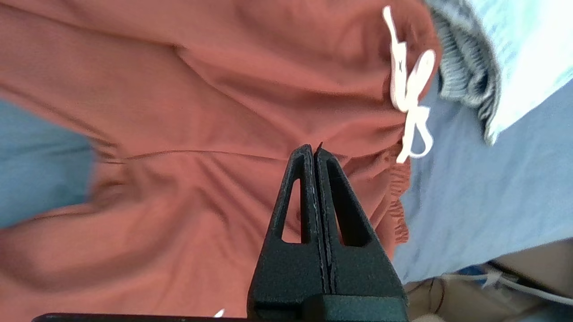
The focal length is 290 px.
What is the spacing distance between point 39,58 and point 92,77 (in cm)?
3.2

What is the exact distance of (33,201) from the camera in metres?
0.230

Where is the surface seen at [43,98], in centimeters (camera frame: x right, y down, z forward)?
(-17.4, -4.8, 20.7)

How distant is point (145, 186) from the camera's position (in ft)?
0.798

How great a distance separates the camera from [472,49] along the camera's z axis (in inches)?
12.98

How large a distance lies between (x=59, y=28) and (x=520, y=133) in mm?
576

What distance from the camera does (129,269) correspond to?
24.9 cm

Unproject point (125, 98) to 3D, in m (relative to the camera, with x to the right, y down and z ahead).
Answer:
(-0.128, -0.052, 0.229)

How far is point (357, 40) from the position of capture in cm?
29.2

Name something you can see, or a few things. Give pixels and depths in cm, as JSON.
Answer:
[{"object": "brown cloth", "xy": [179, 134], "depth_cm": 25.1}]

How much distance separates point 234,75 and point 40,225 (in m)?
0.186

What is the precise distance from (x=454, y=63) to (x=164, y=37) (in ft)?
1.044

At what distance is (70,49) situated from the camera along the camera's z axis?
21.1 cm

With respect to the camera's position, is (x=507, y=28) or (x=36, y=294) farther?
(x=507, y=28)

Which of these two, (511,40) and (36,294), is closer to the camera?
(36,294)

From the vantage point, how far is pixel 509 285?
112.1 centimetres

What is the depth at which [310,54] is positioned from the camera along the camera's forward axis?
10.96 inches
